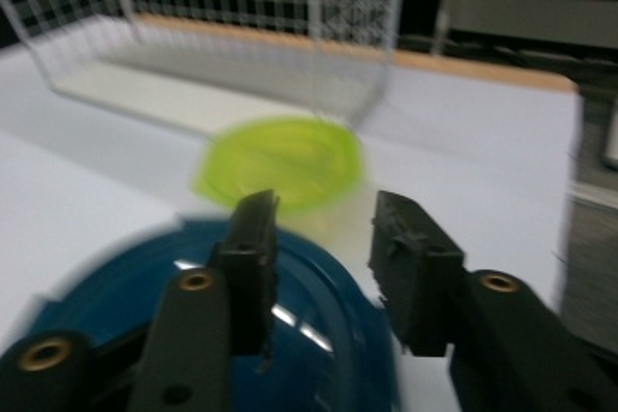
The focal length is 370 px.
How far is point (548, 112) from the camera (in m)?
0.371
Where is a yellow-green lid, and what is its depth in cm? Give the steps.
Position in the image: (289, 155)
Edges: (203, 164), (361, 164)
Size in pixels = 361 − 203 = 158 px
True size ≈ 10.2 cm
Depth = focal length × true size ÷ size in pixels = 370 × 10.2 ÷ 158 = 23.9 cm
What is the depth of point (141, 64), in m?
0.500
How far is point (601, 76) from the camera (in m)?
1.736
